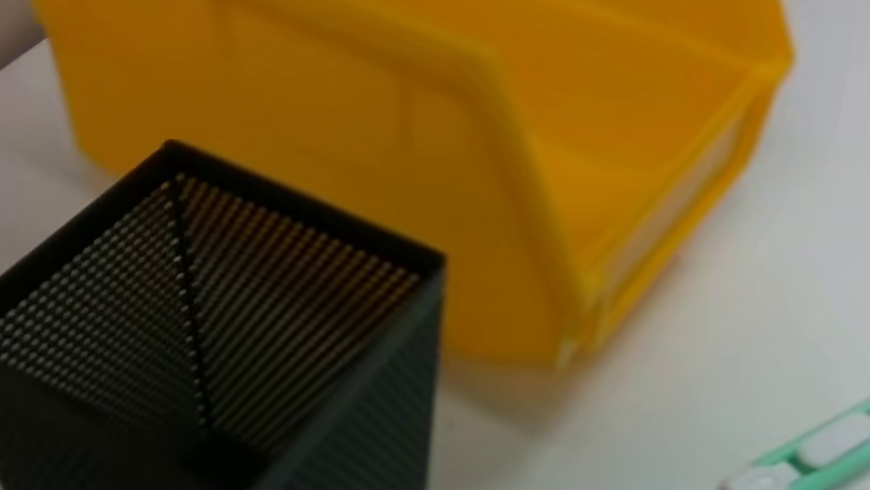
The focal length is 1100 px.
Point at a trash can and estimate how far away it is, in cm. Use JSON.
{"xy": [483, 179], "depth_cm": 27.4}
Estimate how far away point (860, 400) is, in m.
0.331
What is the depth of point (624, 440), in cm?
32.2
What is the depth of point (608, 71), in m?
0.375
